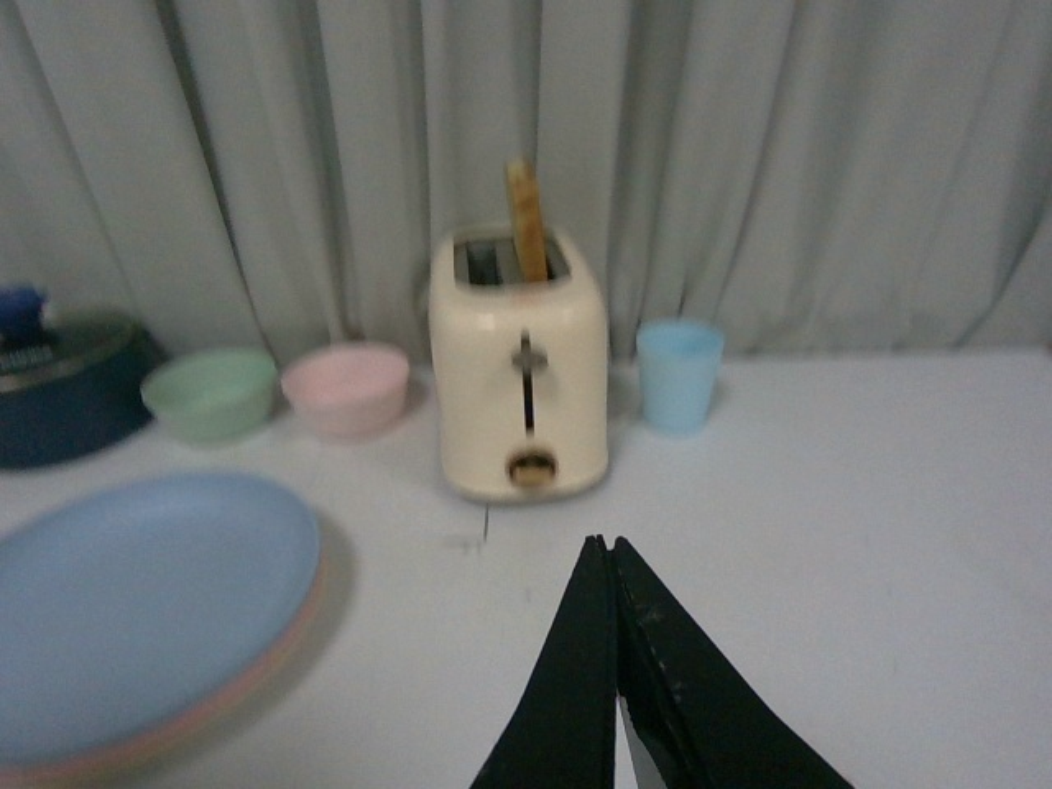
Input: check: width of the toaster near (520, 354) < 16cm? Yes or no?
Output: Yes.
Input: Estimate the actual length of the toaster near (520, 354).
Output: Approximately 18.0cm.
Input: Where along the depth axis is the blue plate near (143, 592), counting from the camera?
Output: Approximately 42.8cm.
